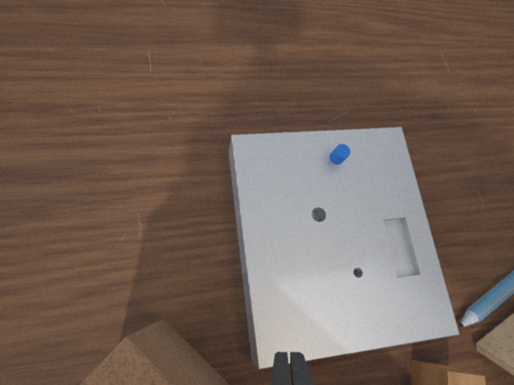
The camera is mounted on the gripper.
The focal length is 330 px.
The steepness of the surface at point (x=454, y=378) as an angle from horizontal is 0°.
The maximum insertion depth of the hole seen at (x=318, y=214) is 13 millimeters.
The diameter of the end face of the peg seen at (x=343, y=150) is 9 millimeters.
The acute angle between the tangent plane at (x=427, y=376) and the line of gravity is 0°.
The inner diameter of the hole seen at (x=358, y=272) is 6 millimeters.
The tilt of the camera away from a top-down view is 20°.
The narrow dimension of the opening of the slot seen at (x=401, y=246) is 15 millimeters.
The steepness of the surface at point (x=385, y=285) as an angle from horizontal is 0°.
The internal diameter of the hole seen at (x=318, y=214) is 9 millimeters.
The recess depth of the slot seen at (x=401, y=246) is 5 millimeters.
